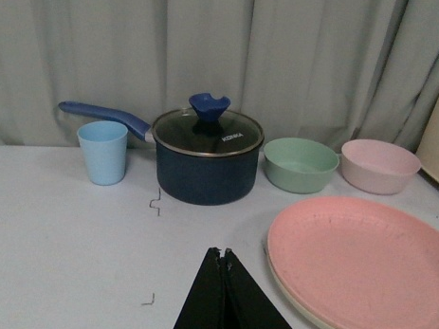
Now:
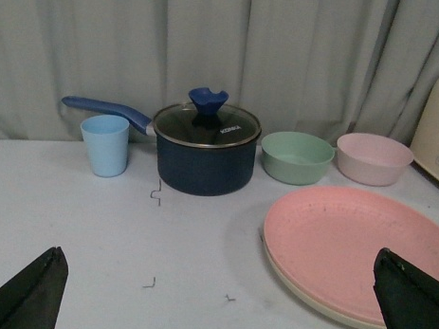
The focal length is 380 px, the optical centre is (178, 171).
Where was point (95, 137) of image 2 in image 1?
[92, 144]
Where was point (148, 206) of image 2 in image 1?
[147, 216]
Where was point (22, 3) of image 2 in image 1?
[16, 5]
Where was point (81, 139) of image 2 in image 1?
[78, 145]
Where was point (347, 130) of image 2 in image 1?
[352, 136]
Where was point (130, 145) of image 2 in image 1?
[128, 151]
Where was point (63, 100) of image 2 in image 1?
[59, 106]
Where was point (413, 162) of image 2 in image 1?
[421, 170]
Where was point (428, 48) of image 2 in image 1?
[436, 53]
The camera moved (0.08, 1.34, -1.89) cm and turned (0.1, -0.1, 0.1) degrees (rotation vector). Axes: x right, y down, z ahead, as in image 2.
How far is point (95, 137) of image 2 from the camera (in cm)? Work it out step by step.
Match in image 1: (92, 144)
Lens distortion: small
With the camera's turn undone = (92, 144) rotated by (-0.1, 0.1, -0.1) degrees = (93, 145)
Disparity in y = 145 - 137 = 8 px, too small to triangulate
Depth ≈ 57.0 cm
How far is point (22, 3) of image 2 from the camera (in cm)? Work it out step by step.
Match in image 1: (16, 5)
Lens distortion: small
With the camera's turn undone = (16, 5) rotated by (-0.1, 0.1, -0.1) degrees = (17, 6)
Disparity in x = 17 - 22 = -5 px, too small to triangulate
Depth ≈ 55.6 cm
